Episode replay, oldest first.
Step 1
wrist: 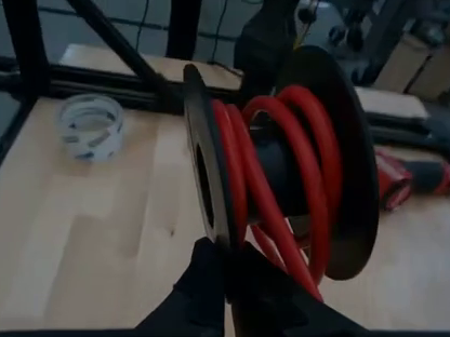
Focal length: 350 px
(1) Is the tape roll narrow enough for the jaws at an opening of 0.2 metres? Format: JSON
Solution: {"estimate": true}
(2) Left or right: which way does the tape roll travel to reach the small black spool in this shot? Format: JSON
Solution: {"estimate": "right"}
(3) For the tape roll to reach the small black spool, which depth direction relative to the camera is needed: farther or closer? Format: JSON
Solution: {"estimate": "closer"}
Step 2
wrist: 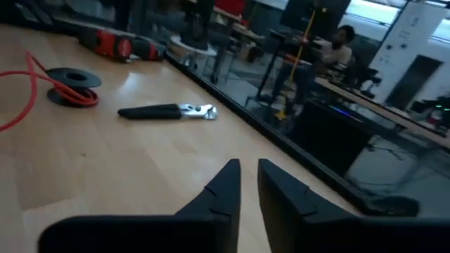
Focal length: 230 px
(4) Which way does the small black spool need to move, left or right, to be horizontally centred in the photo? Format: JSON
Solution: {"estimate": "right"}
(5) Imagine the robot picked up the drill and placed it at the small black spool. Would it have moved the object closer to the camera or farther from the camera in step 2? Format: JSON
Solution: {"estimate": "closer"}
